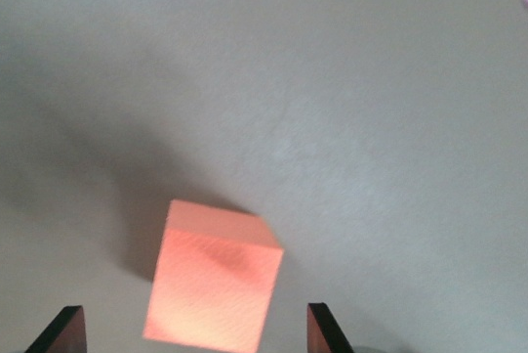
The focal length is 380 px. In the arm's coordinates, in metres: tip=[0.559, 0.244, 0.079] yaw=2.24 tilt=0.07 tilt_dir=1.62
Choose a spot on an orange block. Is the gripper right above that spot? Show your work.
Orange block: at (221, 255)
Spot straight below the gripper: (196, 284)
Gap right in the image ~ 0.013 m
Gap up in the image ~ 0.014 m
Image right, in the arm's axes = (cos(yaw), sin(yaw)) = (cos(2.24), sin(2.24)) = (-0.620, 0.784)
Image up, in the arm's axes = (-sin(yaw), cos(yaw)) = (-0.784, -0.620)
Move = gap right * image right + gap up * image up = 0.013 * (-0.620, 0.784) + 0.014 * (-0.784, -0.620) = (-0.019, 0.002) m
Goal = tip + move = (0.559, 0.244) + (-0.019, 0.002) = (0.540, 0.246) m
Length of the move = sqrt((-0.019)**2 + 0.002**2) = 0.019 m
Lined up (within 0.02 m)? 0.019 < 0.02, so yes
